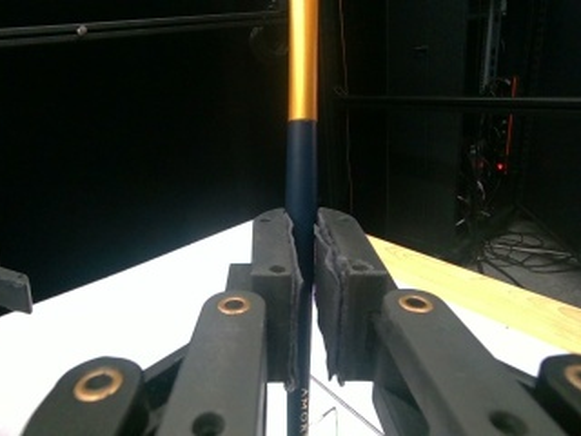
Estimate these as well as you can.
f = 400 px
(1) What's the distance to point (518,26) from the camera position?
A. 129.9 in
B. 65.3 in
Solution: B.
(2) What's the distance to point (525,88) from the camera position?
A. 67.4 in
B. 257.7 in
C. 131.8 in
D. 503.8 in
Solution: A.
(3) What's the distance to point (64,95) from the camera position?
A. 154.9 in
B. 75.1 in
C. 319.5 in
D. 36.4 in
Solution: D.
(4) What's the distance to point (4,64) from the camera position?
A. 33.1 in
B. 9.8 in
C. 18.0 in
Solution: A.
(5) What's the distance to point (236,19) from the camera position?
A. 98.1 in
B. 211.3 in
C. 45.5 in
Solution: C.
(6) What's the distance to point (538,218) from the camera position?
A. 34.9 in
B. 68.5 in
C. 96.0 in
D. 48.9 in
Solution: B.
